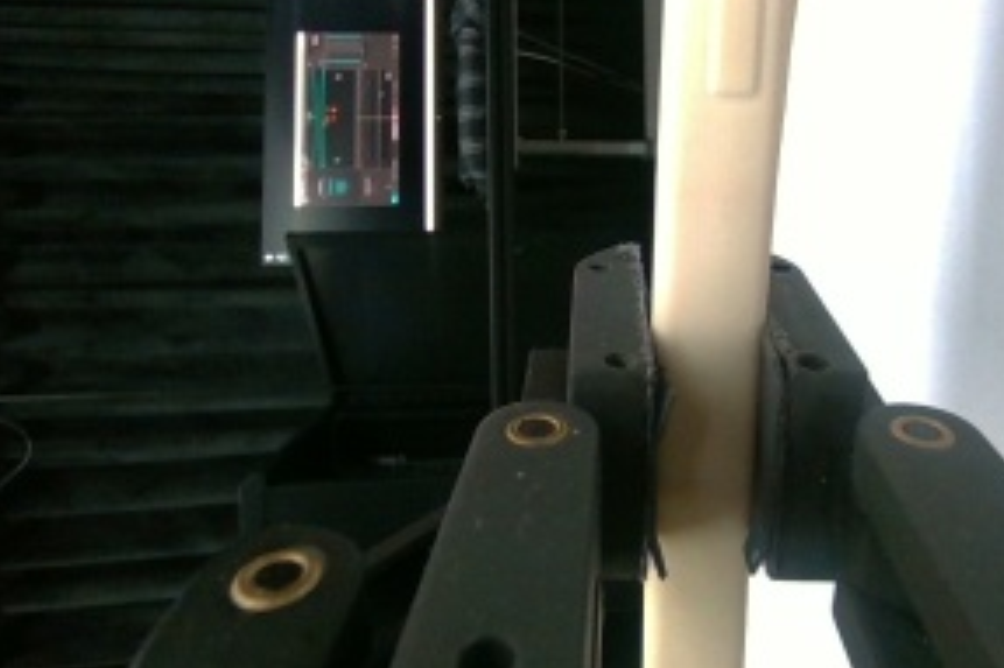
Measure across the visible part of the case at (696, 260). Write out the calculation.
Physical size ~ 1.2 cm
Opposite edges: (655, 258), (767, 264)
Apparent size = sqrt((767 - 655)**2 + (264 - 258)**2) = 112 px
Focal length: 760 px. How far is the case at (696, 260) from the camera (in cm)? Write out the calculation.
Distance = focal length * physical size / apparent size = 760 * 1.2 / 112 = 8.1 cm
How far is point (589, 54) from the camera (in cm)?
208.4
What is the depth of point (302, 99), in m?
1.753
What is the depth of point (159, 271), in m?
2.112
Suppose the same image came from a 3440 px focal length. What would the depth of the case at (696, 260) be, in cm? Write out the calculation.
Distance = focal length * physical size / apparent size = 3440 * 1.2 / 112 = 36.9 cm
